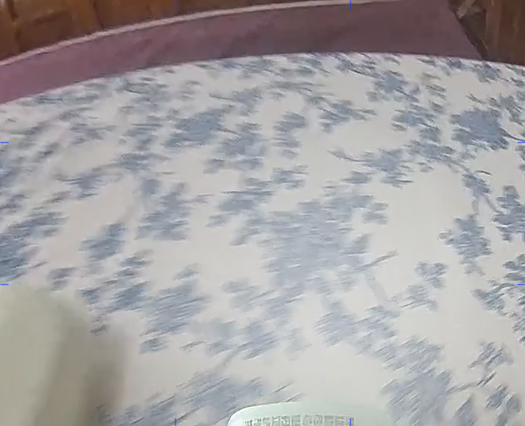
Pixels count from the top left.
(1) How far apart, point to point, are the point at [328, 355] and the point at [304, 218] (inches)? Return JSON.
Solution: {"answer_in": 4.0}
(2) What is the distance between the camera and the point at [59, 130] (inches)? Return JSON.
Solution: {"answer_in": 18.2}
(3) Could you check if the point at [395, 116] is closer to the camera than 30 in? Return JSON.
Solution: {"answer": true}
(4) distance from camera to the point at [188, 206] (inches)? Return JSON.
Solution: {"answer_in": 13.0}
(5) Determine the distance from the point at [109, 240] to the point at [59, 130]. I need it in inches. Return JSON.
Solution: {"answer_in": 8.2}
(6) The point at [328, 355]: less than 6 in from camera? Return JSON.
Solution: {"answer": false}
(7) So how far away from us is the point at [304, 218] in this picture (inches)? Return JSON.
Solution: {"answer_in": 11.9}
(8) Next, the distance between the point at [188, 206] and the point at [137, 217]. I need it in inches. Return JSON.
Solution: {"answer_in": 1.4}
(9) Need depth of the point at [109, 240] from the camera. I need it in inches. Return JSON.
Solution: {"answer_in": 12.5}
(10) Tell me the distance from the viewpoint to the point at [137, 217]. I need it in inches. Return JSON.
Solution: {"answer_in": 13.0}
